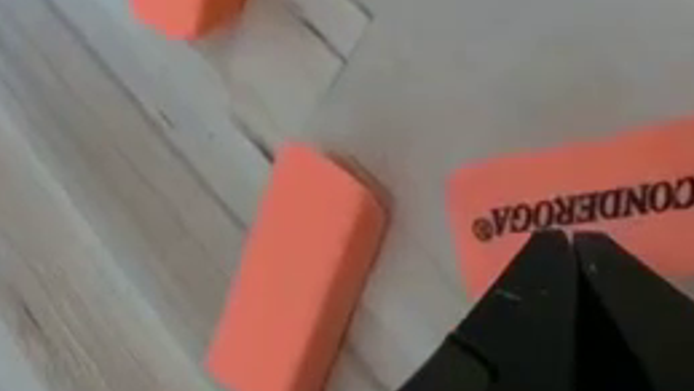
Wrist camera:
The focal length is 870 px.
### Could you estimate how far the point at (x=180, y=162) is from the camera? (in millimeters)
about 196 millimeters

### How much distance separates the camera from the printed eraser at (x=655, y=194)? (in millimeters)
about 119 millimeters

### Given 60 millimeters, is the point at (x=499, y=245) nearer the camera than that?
no

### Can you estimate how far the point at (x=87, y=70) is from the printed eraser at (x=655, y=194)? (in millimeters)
about 143 millimeters

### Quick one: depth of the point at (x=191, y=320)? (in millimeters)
about 197 millimeters

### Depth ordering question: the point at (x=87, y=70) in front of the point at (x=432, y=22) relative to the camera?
no

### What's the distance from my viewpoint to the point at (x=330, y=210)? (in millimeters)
about 158 millimeters

